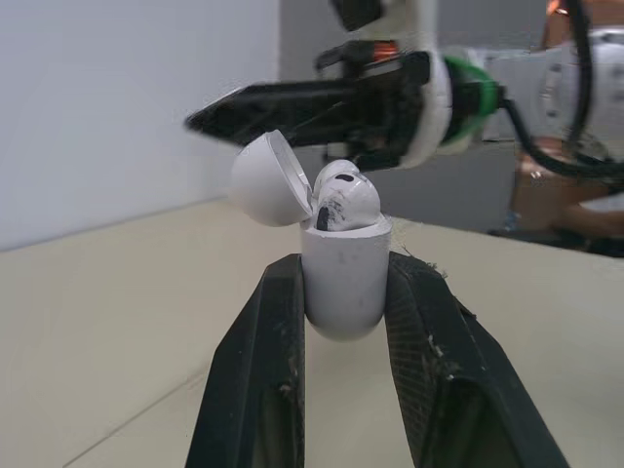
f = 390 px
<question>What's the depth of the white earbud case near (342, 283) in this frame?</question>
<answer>8 cm</answer>
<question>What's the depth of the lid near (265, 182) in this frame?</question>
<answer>8 cm</answer>
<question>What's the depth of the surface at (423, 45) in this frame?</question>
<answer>18 cm</answer>
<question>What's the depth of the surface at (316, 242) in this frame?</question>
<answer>8 cm</answer>
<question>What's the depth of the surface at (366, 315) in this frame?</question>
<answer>8 cm</answer>
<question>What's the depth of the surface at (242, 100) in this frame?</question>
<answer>15 cm</answer>
